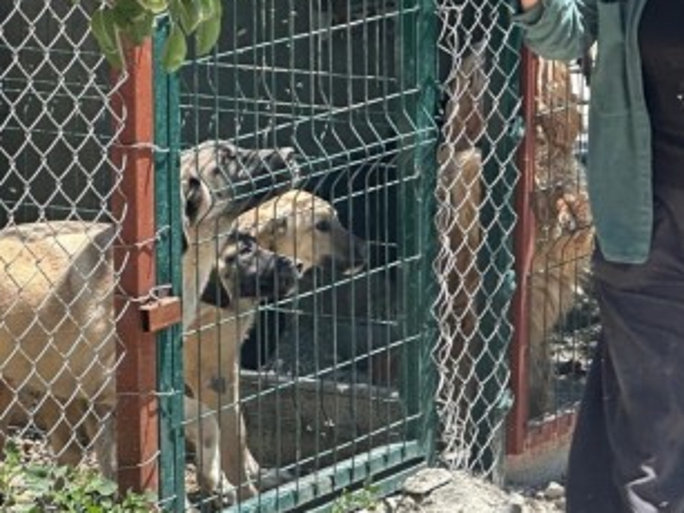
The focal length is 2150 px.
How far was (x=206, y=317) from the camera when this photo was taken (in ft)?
20.8

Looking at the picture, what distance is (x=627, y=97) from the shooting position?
509 cm

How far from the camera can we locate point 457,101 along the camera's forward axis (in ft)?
20.1

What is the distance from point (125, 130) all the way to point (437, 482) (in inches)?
63.8

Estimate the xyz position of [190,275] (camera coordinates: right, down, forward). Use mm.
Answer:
(-426, 53, 6054)

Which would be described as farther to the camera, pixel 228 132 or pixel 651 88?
pixel 228 132

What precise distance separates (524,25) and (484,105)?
3.65ft

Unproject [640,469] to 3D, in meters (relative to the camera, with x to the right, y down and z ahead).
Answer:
(0.71, 0.51, 5.13)

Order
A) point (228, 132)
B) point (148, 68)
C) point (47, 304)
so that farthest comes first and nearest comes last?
point (228, 132) > point (47, 304) > point (148, 68)

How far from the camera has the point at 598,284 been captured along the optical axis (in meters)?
5.28

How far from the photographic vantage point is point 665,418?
5156 millimetres

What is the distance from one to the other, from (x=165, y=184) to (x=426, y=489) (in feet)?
4.59

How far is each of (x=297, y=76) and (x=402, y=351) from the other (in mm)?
1185

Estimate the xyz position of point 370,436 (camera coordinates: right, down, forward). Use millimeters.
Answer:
(83, 511, 6152)

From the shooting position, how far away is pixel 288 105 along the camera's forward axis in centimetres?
678

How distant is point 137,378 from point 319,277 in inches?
54.6

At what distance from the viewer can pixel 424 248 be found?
6.06 m

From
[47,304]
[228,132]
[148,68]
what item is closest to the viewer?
[148,68]

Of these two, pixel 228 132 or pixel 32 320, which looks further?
pixel 228 132

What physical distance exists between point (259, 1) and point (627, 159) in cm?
192

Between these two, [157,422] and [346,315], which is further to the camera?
[346,315]

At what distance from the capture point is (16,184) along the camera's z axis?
7.80 m

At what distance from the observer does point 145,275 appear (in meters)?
5.07
